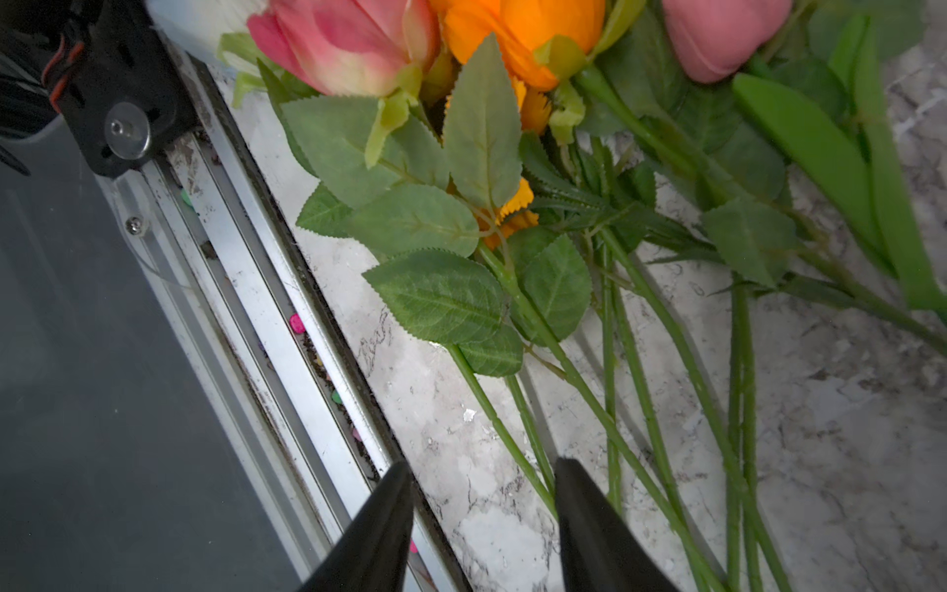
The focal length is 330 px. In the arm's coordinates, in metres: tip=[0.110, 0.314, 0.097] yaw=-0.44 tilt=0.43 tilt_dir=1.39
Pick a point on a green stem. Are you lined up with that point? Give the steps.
Green stem: at (461, 362)
Going straight down, the gripper lands at: (497, 381)
Error right in the image ≈ -0.015 m
Error up in the image ≈ 0.016 m
Image right, in the arm's axes = (cos(yaw), sin(yaw)) = (cos(-0.44), sin(-0.44)) = (0.905, -0.426)
Image up, in the arm's axes = (-sin(yaw), cos(yaw)) = (0.426, 0.905)
Move = error right × image right + error up × image up = -0.015 × (0.905, -0.426) + 0.016 × (0.426, 0.905) = (-0.007, 0.021) m
Goal = tip + move = (0.110, 0.314) + (-0.007, 0.021) = (0.103, 0.335) m
Distance to move = √((-0.007)² + 0.021²) = 0.022 m
Lined up (within 0.02 m)? 0.022 ≥ 0.02, so no
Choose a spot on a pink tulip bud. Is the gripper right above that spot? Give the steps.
Pink tulip bud: at (346, 44)
Going straight down, the gripper lands at: (497, 381)
Error right in the image ≈ -0.044 m
Error up in the image ≈ 0.124 m
Image right, in the arm's axes = (cos(yaw), sin(yaw)) = (cos(-0.44), sin(-0.44)) = (0.905, -0.426)
Image up, in the arm's axes = (-sin(yaw), cos(yaw)) = (0.426, 0.905)
Move = error right × image right + error up × image up = -0.044 × (0.905, -0.426) + 0.124 × (0.426, 0.905) = (0.013, 0.131) m
Goal = tip + move = (0.110, 0.314) + (0.013, 0.131) = (0.123, 0.445) m
Distance to move = √(0.013² + 0.131²) = 0.132 m
Lined up (within 0.02 m)? 0.132 ≥ 0.02, so no
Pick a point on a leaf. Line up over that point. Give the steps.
Leaf: at (442, 294)
Going straight down, the gripper lands at: (497, 381)
Error right in the image ≈ -0.022 m
Error up in the image ≈ 0.048 m
Image right, in the arm's axes = (cos(yaw), sin(yaw)) = (cos(-0.44), sin(-0.44)) = (0.905, -0.426)
Image up, in the arm's axes = (-sin(yaw), cos(yaw)) = (0.426, 0.905)
Move = error right × image right + error up × image up = -0.022 × (0.905, -0.426) + 0.048 × (0.426, 0.905) = (0.001, 0.053) m
Goal = tip + move = (0.110, 0.314) + (0.001, 0.053) = (0.111, 0.367) m
Distance to move = √(0.001² + 0.053²) = 0.053 m
Lined up before the move (within 0.02 m)? 0.053 ≥ 0.02, so no
